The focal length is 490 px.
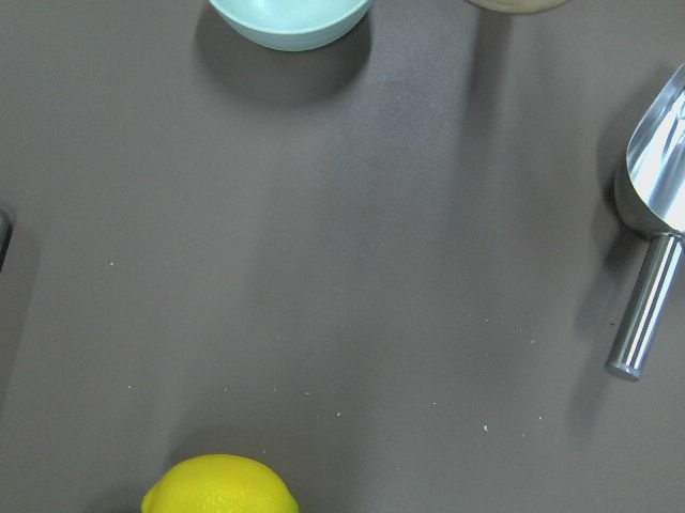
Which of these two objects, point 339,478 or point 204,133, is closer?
point 339,478

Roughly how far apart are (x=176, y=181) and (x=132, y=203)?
0.035 m

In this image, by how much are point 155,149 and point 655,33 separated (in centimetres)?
39.1

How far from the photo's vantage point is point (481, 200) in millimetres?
356

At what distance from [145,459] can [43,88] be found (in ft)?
0.931

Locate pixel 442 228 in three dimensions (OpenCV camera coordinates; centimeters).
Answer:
(7.0, -1.9, 35.2)

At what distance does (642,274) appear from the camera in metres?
0.301

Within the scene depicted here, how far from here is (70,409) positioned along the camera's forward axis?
1.087 feet

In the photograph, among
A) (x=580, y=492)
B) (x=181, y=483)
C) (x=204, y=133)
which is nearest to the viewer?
(x=181, y=483)

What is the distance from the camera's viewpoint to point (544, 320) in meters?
0.339

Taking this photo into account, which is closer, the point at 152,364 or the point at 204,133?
the point at 152,364

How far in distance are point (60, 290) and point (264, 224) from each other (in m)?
0.150

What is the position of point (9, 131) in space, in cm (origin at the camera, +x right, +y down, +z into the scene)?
(-25.0, -9.2, 36.9)

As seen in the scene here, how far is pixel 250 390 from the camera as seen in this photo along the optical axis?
0.332 metres

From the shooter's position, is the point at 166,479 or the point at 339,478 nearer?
the point at 166,479

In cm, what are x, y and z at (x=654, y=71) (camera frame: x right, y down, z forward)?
(23.6, -14.0, 37.4)

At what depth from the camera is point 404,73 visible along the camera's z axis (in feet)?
1.230

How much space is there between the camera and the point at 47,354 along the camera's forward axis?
0.338 meters

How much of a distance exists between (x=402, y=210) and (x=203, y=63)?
0.621 feet

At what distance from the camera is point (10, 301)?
1.132ft

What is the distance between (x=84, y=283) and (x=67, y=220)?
0.048 m

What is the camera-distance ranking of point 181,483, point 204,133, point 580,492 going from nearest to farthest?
point 181,483, point 580,492, point 204,133

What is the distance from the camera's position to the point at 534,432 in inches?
12.84
